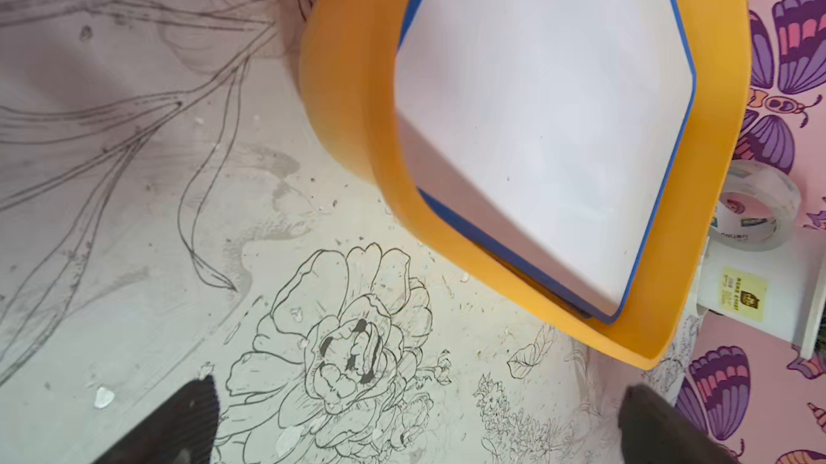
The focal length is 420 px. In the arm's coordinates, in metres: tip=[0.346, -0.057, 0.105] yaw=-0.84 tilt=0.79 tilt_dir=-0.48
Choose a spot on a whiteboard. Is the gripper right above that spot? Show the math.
Whiteboard: at (540, 64)
Where the gripper would land: (257, 273)
Gap right in the picture ≈ 0.131 m
Gap up in the picture ≈ 0.074 m
Picture right, in the arm's axes = (cos(yaw), sin(yaw)) = (cos(-0.84), sin(-0.84)) = (0.667, -0.745)
Picture up, in the arm's axes = (-sin(yaw), cos(yaw)) = (0.745, 0.667)
Move = gap right × picture right + gap up × picture up = 0.131 × (0.667, -0.745) + 0.074 × (0.745, 0.667) = (0.143, -0.048) m
Target = tip + move = (0.346, -0.057) + (0.143, -0.048) = (0.489, -0.105) m
Distance to move = √(0.143² + (-0.048)²) = 0.151 m
Lined up (within 0.02 m)? 0.151 ≥ 0.02, so no
